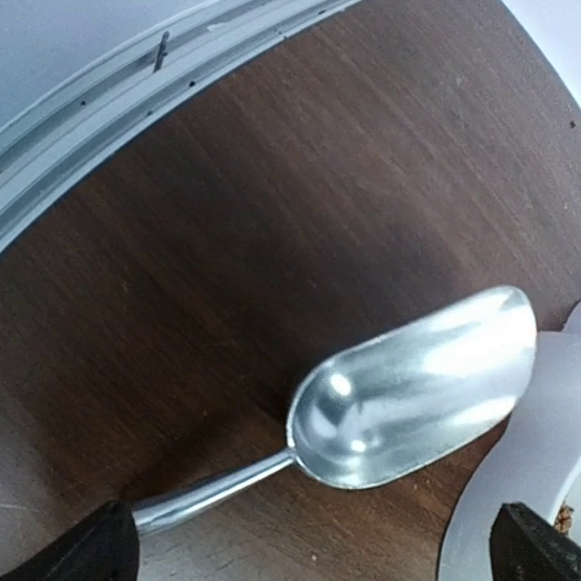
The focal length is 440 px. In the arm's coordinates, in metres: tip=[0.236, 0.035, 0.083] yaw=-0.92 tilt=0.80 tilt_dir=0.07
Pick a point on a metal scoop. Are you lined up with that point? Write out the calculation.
Metal scoop: at (401, 398)
Spot straight below the gripper: (223, 482)
Gap right in the picture ≈ 0.054 m
Gap up in the picture ≈ 0.033 m
Picture right, in the arm's axes = (cos(yaw), sin(yaw)) = (cos(-0.92), sin(-0.92)) = (0.606, -0.796)
Picture up, in the arm's axes = (-sin(yaw), cos(yaw)) = (0.796, 0.606)
Move = gap right × picture right + gap up × picture up = 0.054 × (0.606, -0.796) + 0.033 × (0.796, 0.606) = (0.059, -0.023) m
Target = tip + move = (0.236, 0.035) + (0.059, -0.023) = (0.295, 0.012) m
Length of the move = √(0.059² + (-0.023)²) = 0.063 m
Lined up (within 0.02 m)? 0.063 ≥ 0.02, so no
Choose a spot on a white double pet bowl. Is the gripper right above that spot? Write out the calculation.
White double pet bowl: at (572, 449)
Spot straight below the gripper: (223, 482)
Gap right in the picture ≈ 0.183 m
Gap up in the picture ≈ 0.000 m
Picture right, in the arm's axes = (cos(yaw), sin(yaw)) = (cos(-0.92), sin(-0.92)) = (0.606, -0.796)
Picture up, in the arm's axes = (-sin(yaw), cos(yaw)) = (0.796, 0.606)
Move = gap right × picture right + gap up × picture up = 0.183 × (0.606, -0.796) + 0.000 × (0.796, 0.606) = (0.111, -0.146) m
Target = tip + move = (0.236, 0.035) + (0.111, -0.146) = (0.347, -0.111) m
Length of the move = √(0.111² + (-0.146)²) = 0.183 m
Lined up (within 0.02 m)? 0.183 ≥ 0.02, so no
